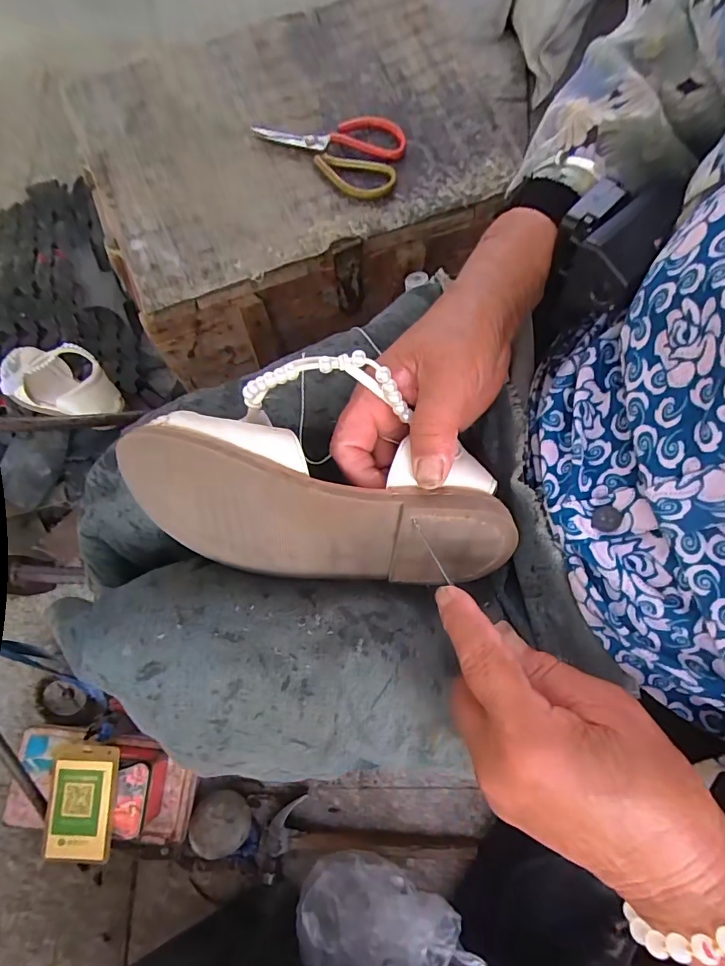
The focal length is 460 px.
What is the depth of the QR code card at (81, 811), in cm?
50.5
